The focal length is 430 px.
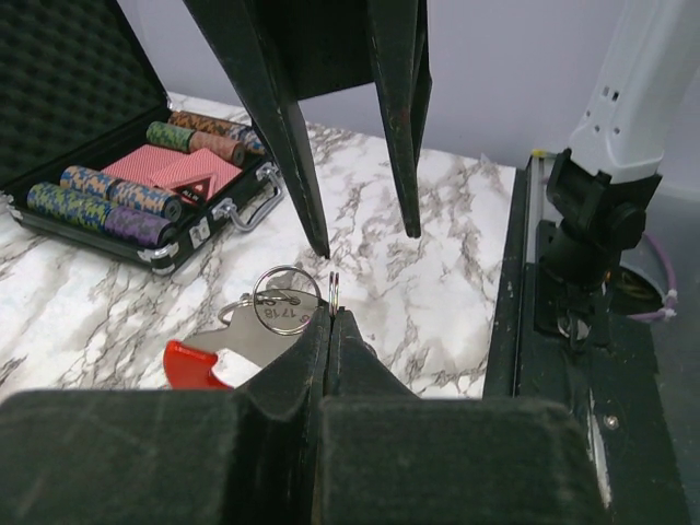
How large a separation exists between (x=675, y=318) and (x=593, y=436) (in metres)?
0.198

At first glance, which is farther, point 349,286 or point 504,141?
point 504,141

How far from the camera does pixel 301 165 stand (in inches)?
5.62

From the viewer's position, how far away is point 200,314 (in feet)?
1.348

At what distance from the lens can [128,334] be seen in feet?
1.269

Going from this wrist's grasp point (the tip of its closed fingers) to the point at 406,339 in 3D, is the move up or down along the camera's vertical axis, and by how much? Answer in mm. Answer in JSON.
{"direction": "down", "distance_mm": 49}

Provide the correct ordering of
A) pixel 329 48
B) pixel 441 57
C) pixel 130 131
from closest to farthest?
pixel 329 48 → pixel 130 131 → pixel 441 57

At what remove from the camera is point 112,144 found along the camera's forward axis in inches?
22.52

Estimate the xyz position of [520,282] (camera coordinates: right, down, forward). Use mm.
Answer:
(189, 17, 483)

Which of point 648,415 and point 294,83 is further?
point 648,415

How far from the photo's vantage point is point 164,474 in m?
0.030

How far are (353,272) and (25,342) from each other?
1.018 feet

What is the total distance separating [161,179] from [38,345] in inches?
9.44

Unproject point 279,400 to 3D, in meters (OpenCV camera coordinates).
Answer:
(-0.013, 0.023, 0.074)

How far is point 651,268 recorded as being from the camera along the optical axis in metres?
0.511

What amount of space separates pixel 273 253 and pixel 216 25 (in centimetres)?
36.6

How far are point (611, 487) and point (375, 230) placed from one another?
0.343 meters

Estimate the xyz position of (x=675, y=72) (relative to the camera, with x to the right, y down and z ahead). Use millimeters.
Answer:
(236, -143, 311)

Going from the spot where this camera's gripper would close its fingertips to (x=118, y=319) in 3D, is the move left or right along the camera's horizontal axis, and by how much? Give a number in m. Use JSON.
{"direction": "left", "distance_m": 0.213}

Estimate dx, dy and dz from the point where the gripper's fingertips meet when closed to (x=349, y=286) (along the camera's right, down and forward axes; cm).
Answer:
(0.3, 0.1, 30.5)

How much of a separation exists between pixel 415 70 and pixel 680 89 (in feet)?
0.980

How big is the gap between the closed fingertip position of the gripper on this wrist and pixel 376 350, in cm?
25.4

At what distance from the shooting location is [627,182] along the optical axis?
365mm

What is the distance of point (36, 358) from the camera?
362mm

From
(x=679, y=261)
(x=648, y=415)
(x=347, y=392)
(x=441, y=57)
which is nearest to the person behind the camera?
(x=347, y=392)

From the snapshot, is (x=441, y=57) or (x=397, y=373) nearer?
(x=397, y=373)

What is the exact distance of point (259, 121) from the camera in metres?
0.137
